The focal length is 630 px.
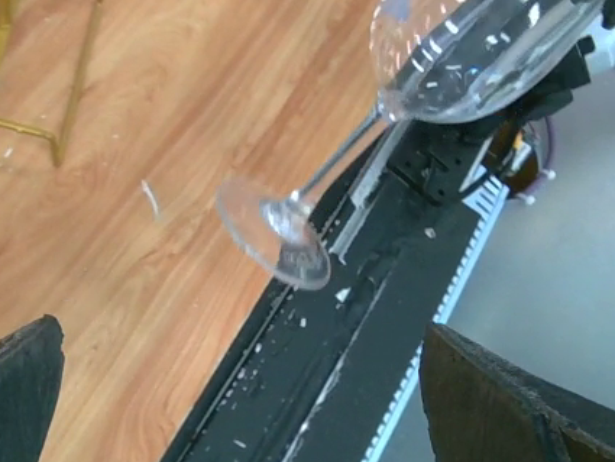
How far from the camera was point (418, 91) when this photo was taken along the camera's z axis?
0.24 m

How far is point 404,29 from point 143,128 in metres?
0.29

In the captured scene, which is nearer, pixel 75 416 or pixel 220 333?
pixel 75 416

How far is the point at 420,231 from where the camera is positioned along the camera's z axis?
56.3cm

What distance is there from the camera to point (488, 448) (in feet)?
0.36

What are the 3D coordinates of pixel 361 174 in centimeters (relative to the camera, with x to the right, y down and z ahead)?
(4.5, -4.9, 56.0)

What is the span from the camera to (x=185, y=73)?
0.51 m

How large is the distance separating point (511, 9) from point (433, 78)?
0.03m

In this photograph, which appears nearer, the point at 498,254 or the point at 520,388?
the point at 520,388

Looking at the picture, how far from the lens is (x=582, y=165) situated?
68.1 cm

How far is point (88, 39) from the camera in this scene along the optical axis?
479 mm

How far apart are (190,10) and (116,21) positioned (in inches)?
2.58

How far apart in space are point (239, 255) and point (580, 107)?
0.44 meters

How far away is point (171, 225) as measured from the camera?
466 mm

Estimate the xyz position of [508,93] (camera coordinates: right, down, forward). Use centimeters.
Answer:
(7.5, -5.2, 24.7)

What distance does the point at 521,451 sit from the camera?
9.8 cm

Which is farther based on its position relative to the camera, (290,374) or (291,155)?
(291,155)
